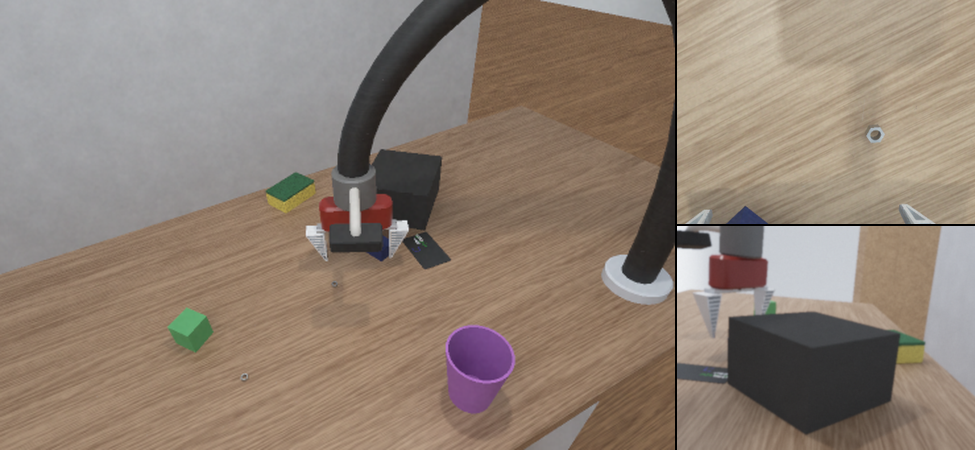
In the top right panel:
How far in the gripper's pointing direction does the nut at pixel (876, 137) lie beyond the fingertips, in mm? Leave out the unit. 25
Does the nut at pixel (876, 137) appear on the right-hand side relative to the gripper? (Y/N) Y
